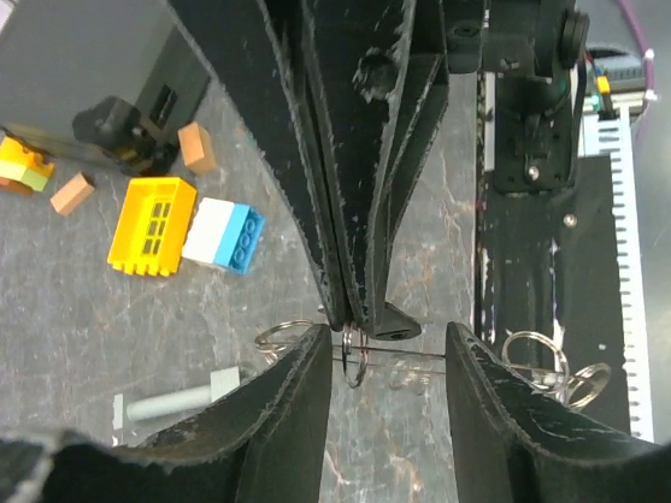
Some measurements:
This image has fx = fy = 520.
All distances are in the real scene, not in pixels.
The point at <468, 5> is how far from the point at <180, 462>? Round it. -> Approximately 12 centimetres.
Report the depth value at the point at <47, 211>. Round it. -> Roughly 68 centimetres.
How far apart, point to point, are the point at <27, 108> and the point at <229, 266>? Round it. -> I'd say 27 centimetres.
what's the real distance the point at <47, 211> to the point at <90, 154>
Round it. -> Just about 13 centimetres.
